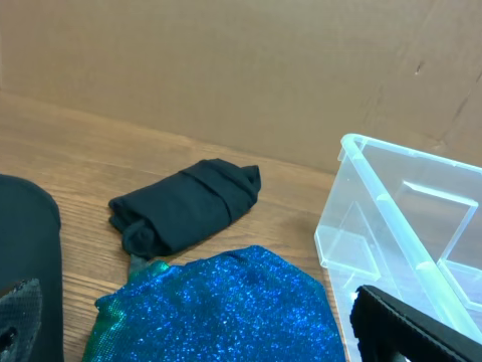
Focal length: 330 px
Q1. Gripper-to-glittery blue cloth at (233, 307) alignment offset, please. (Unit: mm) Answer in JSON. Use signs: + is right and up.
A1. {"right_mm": 25, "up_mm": -98}

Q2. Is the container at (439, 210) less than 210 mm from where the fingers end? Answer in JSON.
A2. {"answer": false}

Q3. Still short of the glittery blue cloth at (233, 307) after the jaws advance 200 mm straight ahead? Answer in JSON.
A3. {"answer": false}

